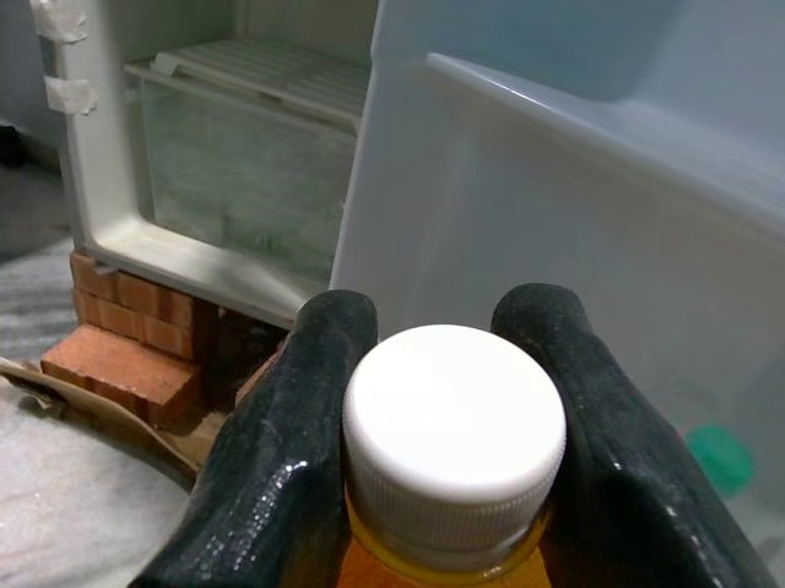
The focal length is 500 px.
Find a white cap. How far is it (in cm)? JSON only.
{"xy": [454, 415], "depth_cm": 6.1}
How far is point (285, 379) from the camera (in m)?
0.066
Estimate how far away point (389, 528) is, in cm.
6.1
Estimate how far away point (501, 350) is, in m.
0.071
